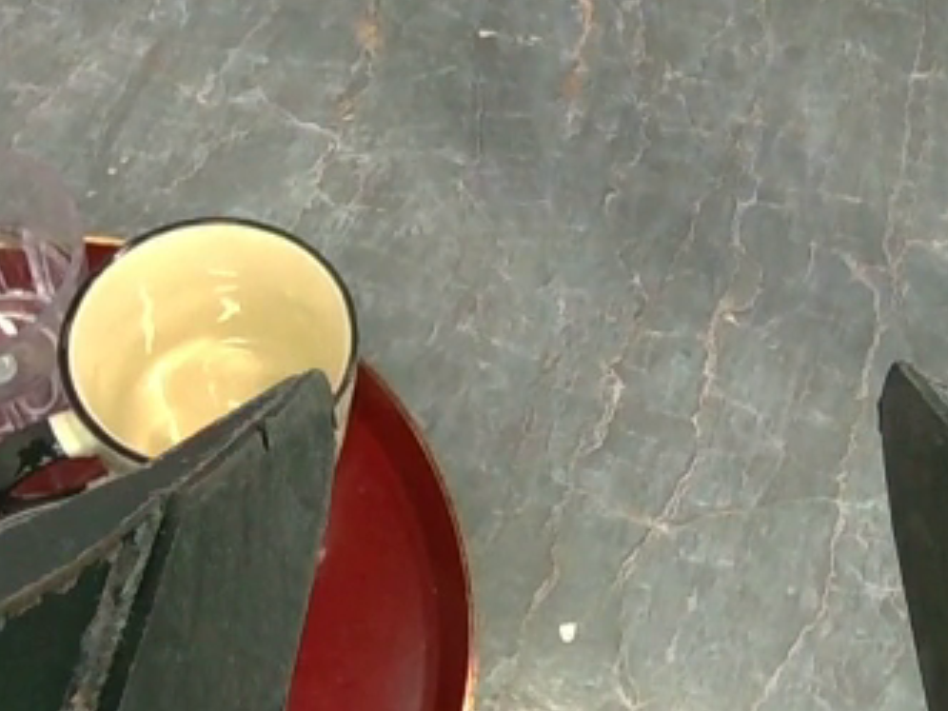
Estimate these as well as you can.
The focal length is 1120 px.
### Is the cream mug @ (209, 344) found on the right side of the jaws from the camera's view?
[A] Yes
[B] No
B

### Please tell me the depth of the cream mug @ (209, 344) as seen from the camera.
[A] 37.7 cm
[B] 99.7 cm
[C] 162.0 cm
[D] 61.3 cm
A

